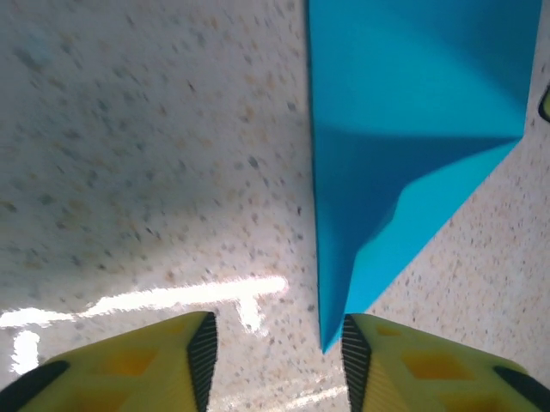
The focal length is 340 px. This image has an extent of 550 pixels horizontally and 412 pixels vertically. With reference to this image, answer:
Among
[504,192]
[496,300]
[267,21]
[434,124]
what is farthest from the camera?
[496,300]

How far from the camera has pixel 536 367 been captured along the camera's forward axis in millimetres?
289

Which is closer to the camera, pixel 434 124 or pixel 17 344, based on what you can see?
pixel 17 344

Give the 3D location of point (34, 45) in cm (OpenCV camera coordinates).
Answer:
(-6.5, -4.3, 9.0)

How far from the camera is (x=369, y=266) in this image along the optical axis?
15.5 centimetres

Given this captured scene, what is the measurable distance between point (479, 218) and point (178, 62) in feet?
0.62

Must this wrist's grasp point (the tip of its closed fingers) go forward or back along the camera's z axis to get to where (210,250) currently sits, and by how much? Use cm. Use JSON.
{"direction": "forward", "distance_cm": 3.3}

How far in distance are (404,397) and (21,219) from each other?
10.8 cm

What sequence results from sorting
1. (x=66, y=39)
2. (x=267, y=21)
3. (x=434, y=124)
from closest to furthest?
(x=66, y=39), (x=267, y=21), (x=434, y=124)

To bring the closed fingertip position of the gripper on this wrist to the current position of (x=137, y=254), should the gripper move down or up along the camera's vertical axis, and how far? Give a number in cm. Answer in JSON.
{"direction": "up", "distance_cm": 1.7}

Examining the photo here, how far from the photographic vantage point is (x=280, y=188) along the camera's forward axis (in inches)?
5.28

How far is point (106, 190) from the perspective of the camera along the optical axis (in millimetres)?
106

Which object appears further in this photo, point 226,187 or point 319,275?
point 319,275

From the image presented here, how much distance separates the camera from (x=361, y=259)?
5.93 inches

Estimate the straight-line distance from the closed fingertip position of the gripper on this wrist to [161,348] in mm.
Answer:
35

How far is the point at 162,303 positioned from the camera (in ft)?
0.40

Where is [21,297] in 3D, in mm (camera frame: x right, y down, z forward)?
(-77, 28, 101)

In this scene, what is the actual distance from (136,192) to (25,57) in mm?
47

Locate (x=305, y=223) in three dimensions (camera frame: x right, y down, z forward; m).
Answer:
(0.013, 0.008, 0.143)

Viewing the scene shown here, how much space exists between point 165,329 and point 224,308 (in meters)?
0.06

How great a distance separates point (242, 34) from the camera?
0.11 metres

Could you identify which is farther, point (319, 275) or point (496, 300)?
point (496, 300)

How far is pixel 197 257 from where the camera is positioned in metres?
0.12

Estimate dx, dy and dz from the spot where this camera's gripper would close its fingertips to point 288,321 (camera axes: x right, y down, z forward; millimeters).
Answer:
(5, 18, 58)

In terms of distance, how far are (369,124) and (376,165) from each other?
1.7cm

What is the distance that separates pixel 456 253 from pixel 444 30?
0.12 m

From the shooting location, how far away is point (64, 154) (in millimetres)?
98
